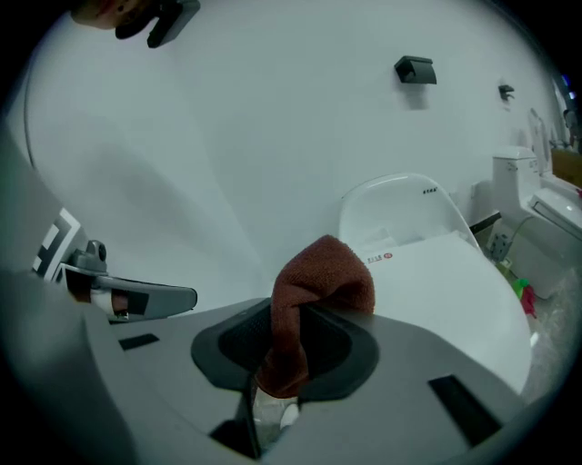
depth to the surface at 356,136: 50.1 cm.
the dark red cloth @ 314,300 depth from viewpoint: 8.5 cm.
the surface at 246,202 observed depth: 72.1 cm.
the surface at 367,192 distance to camera: 33.9 cm.
